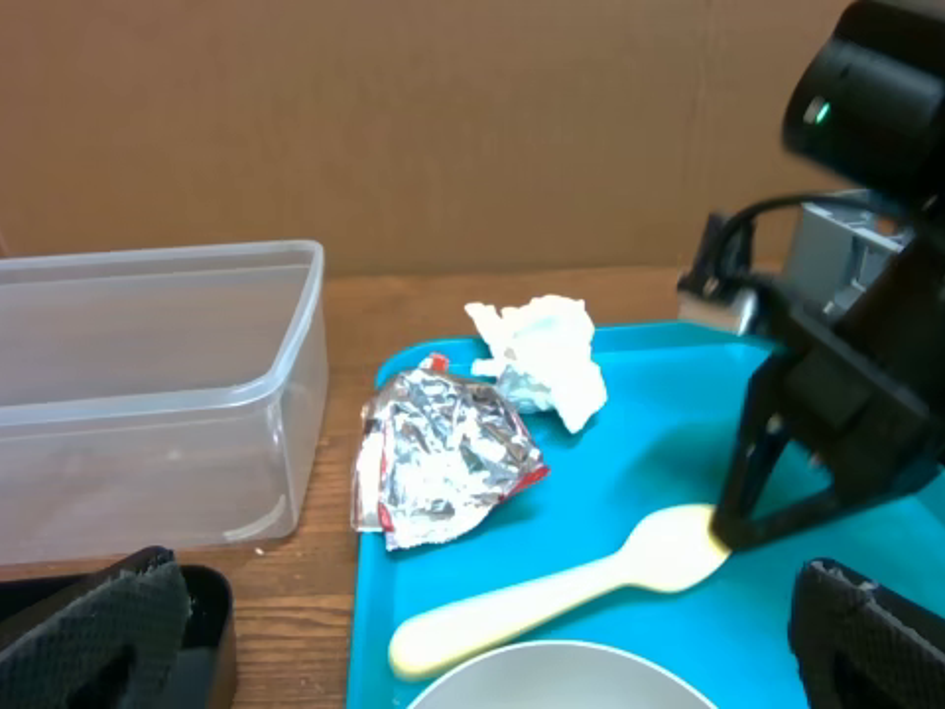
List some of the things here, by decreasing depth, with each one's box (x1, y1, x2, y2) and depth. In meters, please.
crumpled white tissue: [465, 295, 606, 433], 0.392 m
silver foil wrapper: [352, 356, 547, 549], 0.322 m
cream plastic spoon: [390, 504, 728, 679], 0.296 m

